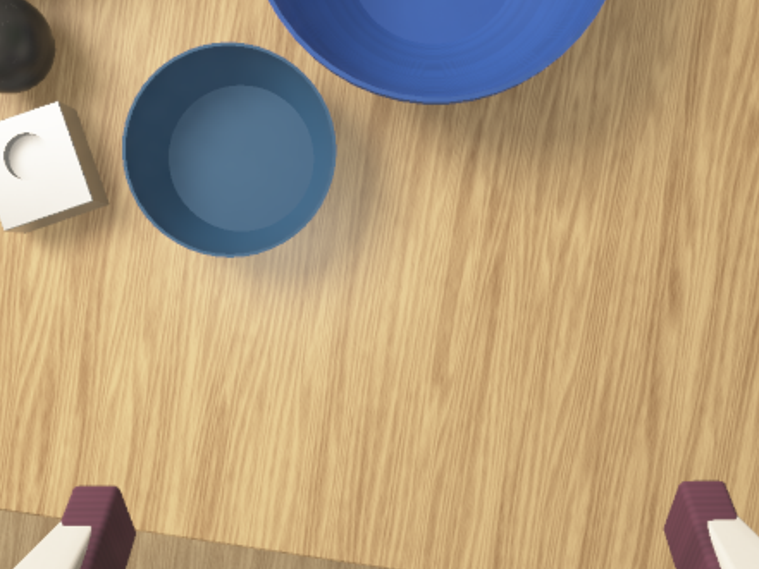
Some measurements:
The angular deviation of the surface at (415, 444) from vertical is 90 degrees.
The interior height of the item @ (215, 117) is 3.2 centimeters.
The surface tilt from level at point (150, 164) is 62 degrees.
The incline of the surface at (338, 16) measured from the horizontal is 40 degrees.
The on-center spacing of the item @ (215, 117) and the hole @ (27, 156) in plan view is 12.1 centimeters.
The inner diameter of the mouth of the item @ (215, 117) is 11.8 centimeters.
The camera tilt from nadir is 2 degrees.
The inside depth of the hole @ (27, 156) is 0.6 centimeters.
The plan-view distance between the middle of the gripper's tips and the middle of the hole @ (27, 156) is 24.6 centimeters.
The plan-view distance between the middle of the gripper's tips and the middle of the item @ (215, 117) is 14.8 centimeters.
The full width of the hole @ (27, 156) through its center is 2.8 centimeters.
